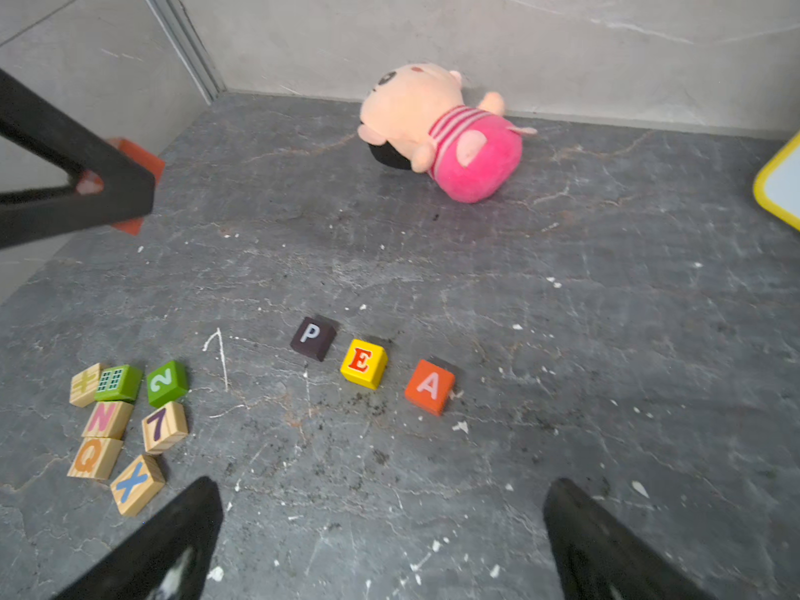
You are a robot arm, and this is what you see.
Viewed from the camera, which direction does the green cube at pixel [167, 384] move if it trades places with the orange block at pixel [430, 386]: right or left?
A. left
B. right
B. right
If the arm swaps the places of the green cube at pixel [167, 384] and the orange block at pixel [430, 386], which way does the green cube at pixel [167, 384] travel in the image, left or right?
A. left
B. right
B. right
